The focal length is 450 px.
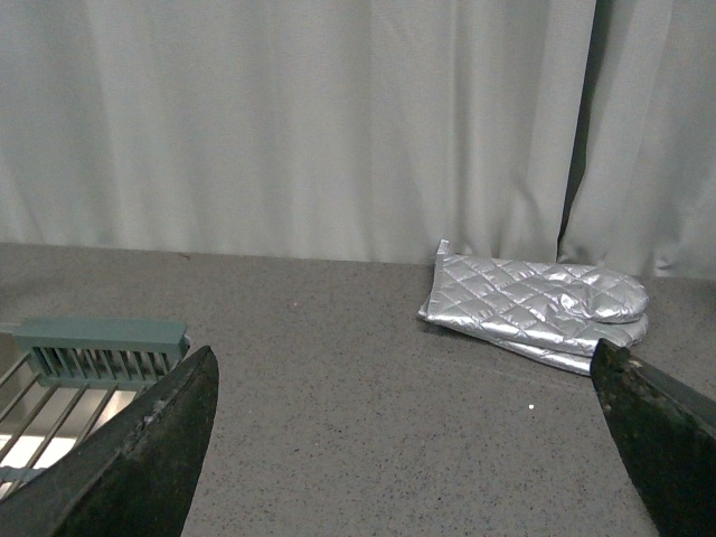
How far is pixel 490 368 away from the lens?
0.487 metres

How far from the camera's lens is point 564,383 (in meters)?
0.473

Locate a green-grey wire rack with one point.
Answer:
(101,350)

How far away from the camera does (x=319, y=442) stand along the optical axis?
400 mm

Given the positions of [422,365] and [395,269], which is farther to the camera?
[395,269]

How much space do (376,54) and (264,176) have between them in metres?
0.212

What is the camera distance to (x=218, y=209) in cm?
63.7

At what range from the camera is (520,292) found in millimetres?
546

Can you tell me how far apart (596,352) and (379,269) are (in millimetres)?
550

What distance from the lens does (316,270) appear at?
2.096ft

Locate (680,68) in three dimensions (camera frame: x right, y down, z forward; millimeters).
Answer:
(375, -239, 514)

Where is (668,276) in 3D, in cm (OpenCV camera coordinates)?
(45.6, 0.3, 64.9)

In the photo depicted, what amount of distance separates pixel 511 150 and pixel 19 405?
62.7 centimetres

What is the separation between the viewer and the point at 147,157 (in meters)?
0.604

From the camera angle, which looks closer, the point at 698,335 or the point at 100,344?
the point at 100,344

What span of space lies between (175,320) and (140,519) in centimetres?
50.5

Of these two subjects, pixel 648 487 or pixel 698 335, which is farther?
pixel 698 335

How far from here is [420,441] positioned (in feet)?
1.327
